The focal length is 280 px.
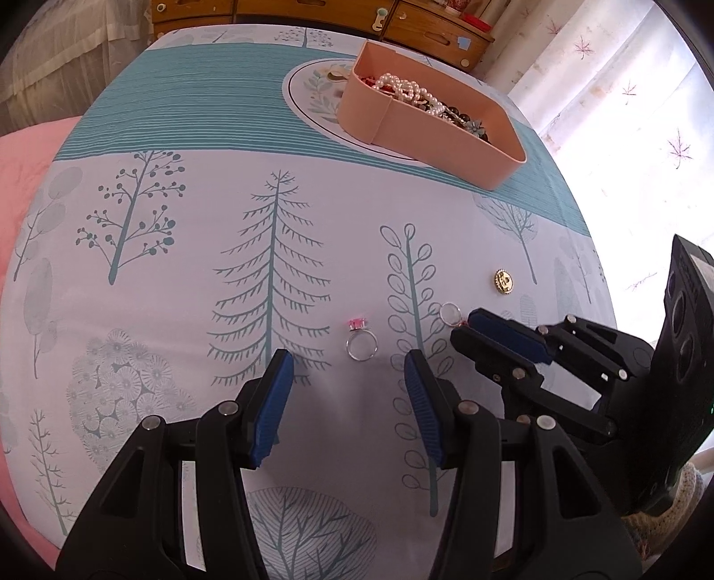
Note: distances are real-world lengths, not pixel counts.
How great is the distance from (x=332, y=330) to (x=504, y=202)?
214 millimetres

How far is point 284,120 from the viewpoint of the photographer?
0.639 ft

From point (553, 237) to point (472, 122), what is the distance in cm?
15.5

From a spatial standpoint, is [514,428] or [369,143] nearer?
[514,428]

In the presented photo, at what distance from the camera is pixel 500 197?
23.5 cm

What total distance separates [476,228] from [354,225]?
0.11 meters

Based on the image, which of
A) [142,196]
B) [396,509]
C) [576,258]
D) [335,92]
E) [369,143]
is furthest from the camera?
[576,258]

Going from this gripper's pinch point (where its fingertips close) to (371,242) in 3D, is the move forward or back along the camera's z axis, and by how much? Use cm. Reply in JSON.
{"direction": "forward", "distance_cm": 4.1}

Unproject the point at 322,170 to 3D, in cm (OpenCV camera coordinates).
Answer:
(-1.9, -7.8, 18.3)

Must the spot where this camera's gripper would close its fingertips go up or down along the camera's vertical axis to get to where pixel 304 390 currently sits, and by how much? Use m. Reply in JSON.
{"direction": "down", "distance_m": 0.020}

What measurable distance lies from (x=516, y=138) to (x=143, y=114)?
364 mm

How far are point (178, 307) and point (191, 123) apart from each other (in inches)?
6.12

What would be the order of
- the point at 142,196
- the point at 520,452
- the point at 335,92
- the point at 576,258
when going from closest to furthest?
1. the point at 520,452
2. the point at 142,196
3. the point at 335,92
4. the point at 576,258

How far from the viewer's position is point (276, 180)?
6.69 inches

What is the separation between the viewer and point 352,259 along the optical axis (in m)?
0.16

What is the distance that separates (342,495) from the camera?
4.41 inches

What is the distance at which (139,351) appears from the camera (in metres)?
0.11

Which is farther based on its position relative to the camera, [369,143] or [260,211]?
[369,143]

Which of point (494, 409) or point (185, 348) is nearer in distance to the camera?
point (185, 348)

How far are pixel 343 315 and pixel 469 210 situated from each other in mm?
145

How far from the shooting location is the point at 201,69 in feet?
0.66

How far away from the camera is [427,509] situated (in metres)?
0.12

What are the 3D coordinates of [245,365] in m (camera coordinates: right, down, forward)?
(-0.052, 0.042, 0.125)

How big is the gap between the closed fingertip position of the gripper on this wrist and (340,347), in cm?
1.2

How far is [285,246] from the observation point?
0.15 m

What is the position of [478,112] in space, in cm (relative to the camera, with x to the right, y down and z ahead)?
(15.6, -20.5, 26.2)

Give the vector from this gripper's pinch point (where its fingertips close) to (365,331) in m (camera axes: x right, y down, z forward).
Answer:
(0.009, -0.007, 0.018)
